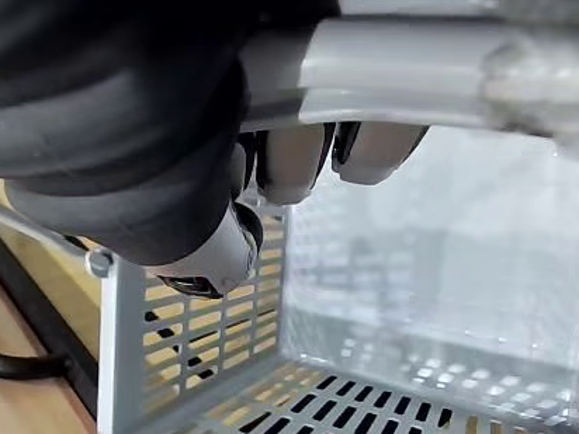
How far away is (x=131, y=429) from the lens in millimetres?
250

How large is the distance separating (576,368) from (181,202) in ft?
1.120

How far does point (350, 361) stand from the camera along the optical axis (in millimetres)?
374

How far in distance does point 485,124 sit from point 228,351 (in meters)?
0.315

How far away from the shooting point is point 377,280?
0.369 metres

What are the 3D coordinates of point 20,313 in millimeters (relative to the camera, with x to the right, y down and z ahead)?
(-294, 106, 420)

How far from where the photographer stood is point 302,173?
0.105m

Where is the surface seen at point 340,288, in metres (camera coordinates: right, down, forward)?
(0.044, 0.063, 0.383)

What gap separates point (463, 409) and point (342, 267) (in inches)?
5.36

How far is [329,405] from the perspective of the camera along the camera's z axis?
32.7 centimetres

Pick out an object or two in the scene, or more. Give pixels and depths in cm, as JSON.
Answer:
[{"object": "basket handle", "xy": [412, 70], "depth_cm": 6.5}]

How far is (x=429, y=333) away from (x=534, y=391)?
0.075m

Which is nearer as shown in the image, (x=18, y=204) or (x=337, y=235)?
(x=18, y=204)

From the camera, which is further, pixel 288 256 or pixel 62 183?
pixel 288 256

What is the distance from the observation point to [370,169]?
0.361ft

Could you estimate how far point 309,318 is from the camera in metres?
0.395

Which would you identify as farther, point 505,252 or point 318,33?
point 505,252

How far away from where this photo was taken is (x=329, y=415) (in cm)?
30.7
